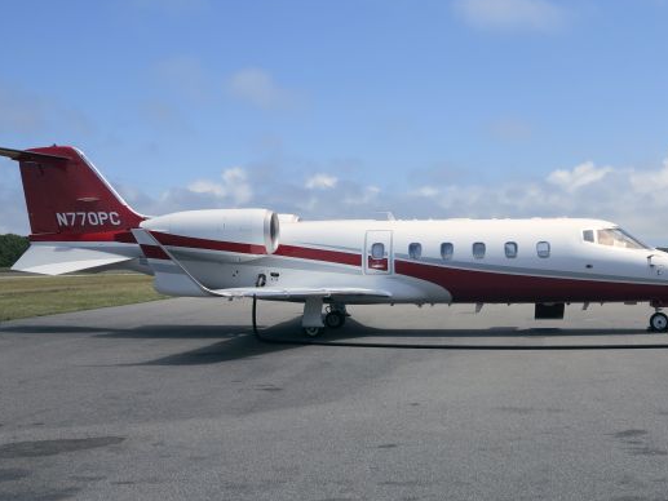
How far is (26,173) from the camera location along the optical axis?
75.0 ft

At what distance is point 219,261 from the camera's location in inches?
821

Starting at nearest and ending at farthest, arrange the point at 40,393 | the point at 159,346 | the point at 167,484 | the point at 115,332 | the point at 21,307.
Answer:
1. the point at 167,484
2. the point at 40,393
3. the point at 159,346
4. the point at 115,332
5. the point at 21,307

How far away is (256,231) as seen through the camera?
2030 centimetres

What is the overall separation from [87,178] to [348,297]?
852 centimetres

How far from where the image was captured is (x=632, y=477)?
21.3ft

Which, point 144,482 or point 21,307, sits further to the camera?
point 21,307

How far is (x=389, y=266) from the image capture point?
19903 millimetres

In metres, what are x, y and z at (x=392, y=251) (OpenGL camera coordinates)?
(1.46, -0.02, -19.94)

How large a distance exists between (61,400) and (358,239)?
1064 cm

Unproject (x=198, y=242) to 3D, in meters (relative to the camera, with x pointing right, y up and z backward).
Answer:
(-3.52, 0.22, -20.72)

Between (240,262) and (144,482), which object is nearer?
(144,482)

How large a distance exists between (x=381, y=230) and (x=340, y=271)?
1.49 m

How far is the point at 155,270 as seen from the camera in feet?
69.6

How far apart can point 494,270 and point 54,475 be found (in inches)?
546

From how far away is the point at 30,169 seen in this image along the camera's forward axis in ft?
74.9

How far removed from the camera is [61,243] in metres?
22.6

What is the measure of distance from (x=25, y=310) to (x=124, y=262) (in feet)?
30.1

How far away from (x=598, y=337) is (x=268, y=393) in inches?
366

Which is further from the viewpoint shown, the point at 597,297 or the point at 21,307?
the point at 21,307

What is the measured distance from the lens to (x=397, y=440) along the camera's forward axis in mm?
7976

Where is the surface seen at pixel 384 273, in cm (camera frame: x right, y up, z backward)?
(126, -56, -1992)

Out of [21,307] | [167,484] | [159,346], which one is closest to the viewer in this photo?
[167,484]
